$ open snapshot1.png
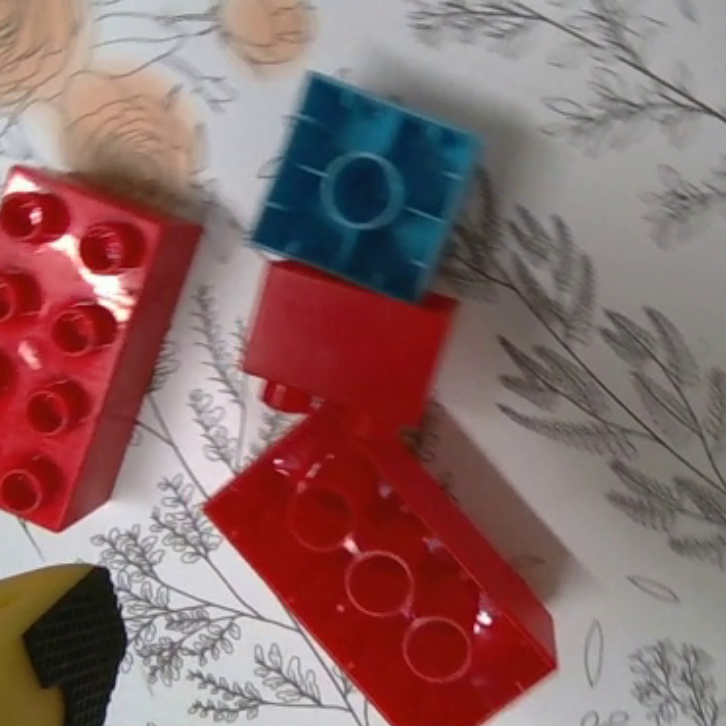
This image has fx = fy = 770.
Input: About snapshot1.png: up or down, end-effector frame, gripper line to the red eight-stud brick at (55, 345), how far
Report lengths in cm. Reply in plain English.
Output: You need 0.7 cm up.
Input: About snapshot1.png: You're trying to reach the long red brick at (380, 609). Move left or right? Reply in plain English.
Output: Left, as far as I can tell.
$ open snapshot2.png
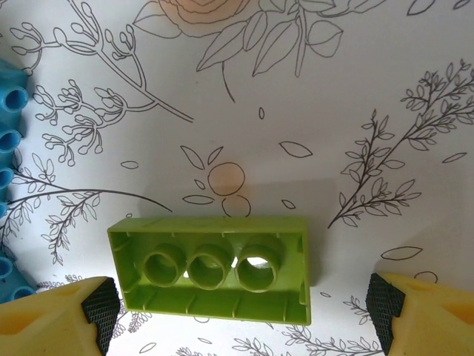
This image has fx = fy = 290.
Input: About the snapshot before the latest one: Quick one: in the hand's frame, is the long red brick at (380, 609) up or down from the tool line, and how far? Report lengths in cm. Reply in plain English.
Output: Around 3.7 cm down, I think.
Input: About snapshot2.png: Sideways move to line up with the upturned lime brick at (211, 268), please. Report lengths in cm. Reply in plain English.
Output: 1.1 cm left, more or less.
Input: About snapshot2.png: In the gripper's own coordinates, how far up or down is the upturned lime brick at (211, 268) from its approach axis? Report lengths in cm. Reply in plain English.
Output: Looks like 0.2 cm up.
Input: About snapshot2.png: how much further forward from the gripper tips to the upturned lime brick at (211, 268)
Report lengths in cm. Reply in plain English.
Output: Looks like 0.6 cm.
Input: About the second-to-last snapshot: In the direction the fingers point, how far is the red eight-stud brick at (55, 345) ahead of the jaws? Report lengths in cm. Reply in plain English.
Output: 5.3 cm forward.
